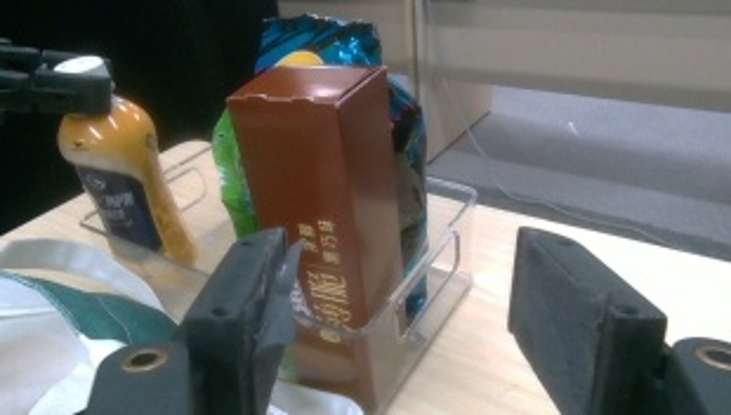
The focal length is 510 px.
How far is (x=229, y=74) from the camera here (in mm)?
1532

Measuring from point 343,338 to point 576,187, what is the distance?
5.173 feet

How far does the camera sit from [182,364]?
65 millimetres

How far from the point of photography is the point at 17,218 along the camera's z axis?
1245 millimetres

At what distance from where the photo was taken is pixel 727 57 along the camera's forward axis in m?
1.235

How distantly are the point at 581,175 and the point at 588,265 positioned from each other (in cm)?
178.9

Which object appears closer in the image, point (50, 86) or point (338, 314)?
point (338, 314)

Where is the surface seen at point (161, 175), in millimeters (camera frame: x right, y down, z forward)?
(-140, -22, 351)

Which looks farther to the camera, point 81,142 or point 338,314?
point 81,142

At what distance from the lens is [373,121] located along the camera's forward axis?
225 mm

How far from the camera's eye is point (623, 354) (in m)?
0.070

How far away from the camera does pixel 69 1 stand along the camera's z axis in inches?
48.04

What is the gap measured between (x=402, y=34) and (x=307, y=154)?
5.085 ft

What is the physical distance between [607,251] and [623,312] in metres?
0.372

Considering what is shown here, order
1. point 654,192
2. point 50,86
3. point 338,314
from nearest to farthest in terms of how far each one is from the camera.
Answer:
1. point 338,314
2. point 50,86
3. point 654,192

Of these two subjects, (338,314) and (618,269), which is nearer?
(338,314)

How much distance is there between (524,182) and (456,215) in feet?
4.728

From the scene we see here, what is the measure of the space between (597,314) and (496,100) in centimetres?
231.8

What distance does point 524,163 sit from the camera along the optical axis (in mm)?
1839

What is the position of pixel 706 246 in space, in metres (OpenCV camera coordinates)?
(0.911, 0.105, 1.378)

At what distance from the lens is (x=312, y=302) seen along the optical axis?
0.854ft

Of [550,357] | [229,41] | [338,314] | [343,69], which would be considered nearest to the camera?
[550,357]

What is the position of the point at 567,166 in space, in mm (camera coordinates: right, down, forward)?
(695, -141, 1789)
